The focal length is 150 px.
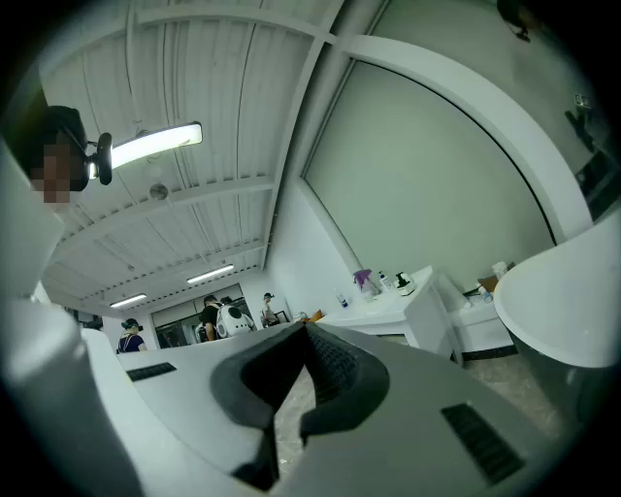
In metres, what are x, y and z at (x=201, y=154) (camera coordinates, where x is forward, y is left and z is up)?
(1.266, 1.208, 1.090)

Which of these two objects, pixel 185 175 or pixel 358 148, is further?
pixel 185 175

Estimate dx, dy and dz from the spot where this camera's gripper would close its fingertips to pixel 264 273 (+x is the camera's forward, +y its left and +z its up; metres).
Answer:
(4.982, 1.546, -0.761)

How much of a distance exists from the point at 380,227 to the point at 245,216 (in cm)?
237.1

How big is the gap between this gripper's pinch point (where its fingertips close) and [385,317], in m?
0.715

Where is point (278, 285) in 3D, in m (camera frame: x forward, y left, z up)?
(4.389, 0.887, -1.089)

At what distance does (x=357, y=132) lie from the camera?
107.9 cm

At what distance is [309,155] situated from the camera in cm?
168.5

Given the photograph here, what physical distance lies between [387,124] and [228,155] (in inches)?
67.52

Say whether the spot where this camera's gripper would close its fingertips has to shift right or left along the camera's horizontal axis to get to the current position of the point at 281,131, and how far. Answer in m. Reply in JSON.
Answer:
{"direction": "left", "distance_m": 0.308}

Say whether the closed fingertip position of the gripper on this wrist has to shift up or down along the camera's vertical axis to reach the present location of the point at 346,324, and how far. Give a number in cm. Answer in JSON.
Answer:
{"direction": "down", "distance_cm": 45.6}

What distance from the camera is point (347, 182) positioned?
138.2cm

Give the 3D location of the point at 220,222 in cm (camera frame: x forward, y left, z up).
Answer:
(241.8, 158.7, 50.9)

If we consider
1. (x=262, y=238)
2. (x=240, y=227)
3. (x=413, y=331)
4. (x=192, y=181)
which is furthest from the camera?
(x=262, y=238)

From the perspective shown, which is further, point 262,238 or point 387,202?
point 262,238

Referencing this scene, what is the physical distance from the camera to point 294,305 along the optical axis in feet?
11.995

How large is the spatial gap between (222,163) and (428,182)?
6.969 feet

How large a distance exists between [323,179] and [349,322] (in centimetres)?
155.1

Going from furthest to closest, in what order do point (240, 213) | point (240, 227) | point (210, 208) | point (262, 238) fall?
point (262, 238) → point (240, 227) → point (240, 213) → point (210, 208)

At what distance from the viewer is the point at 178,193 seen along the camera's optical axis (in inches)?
57.00

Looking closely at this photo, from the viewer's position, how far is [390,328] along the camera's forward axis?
65.1 cm

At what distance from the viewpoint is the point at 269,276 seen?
5038 mm

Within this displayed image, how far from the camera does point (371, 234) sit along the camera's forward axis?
1.349 metres

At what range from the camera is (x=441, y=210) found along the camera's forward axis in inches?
30.23

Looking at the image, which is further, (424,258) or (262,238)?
(262,238)

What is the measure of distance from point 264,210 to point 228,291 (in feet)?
11.266

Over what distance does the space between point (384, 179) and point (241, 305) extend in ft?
16.720
